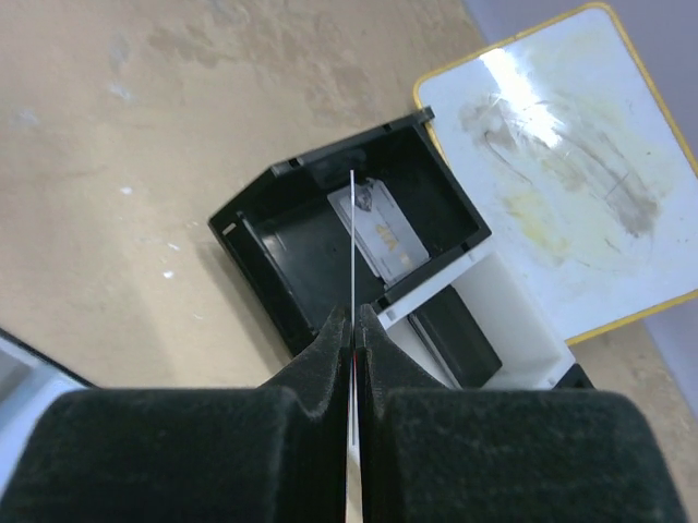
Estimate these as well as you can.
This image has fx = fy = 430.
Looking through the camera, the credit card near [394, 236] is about 39 cm away.
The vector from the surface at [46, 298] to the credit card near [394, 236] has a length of 27 cm.
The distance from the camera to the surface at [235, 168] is 36 cm.
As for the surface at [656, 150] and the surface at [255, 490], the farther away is the surface at [656, 150].
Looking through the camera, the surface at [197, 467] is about 3 cm away.
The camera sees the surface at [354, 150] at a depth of 32 cm.
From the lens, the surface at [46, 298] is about 27 cm away.
